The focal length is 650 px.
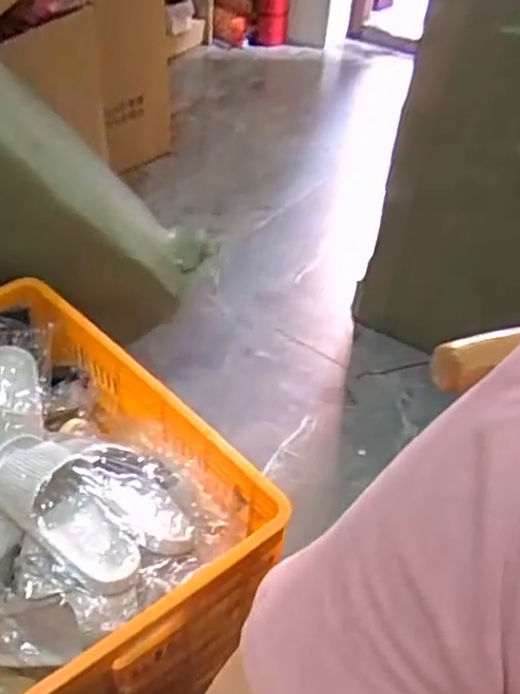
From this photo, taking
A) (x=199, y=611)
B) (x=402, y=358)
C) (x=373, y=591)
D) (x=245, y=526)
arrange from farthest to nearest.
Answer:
(x=402, y=358) → (x=245, y=526) → (x=199, y=611) → (x=373, y=591)

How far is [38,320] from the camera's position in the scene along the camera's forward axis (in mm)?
1107

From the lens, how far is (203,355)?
161.2 cm

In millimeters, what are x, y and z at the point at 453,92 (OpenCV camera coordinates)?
(312, -409, 1320)

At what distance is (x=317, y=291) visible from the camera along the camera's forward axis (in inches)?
74.72

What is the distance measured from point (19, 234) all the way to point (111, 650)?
2.543 ft

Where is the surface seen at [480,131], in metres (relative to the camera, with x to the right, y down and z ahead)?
(0.371, -0.353, 1.353)

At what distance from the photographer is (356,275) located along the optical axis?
74.69 inches

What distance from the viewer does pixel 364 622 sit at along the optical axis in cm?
21.2

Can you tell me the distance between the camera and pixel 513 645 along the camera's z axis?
171mm

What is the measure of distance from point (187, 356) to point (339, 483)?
1.570 feet

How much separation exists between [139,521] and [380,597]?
62.9cm

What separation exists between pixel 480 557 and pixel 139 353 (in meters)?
1.412

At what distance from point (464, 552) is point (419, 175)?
132.2cm

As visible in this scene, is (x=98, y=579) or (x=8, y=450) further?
(x=8, y=450)

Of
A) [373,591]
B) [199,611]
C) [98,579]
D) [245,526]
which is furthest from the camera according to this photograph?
[245,526]

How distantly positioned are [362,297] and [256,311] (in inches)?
10.39

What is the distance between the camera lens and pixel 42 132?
1.160m

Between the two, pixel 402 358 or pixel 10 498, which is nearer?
pixel 10 498

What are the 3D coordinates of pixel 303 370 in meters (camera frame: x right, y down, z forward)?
(0.096, 0.075, 1.669)

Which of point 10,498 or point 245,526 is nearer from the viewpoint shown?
point 10,498

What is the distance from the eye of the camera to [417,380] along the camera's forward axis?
1.655m

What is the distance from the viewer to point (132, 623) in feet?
2.221
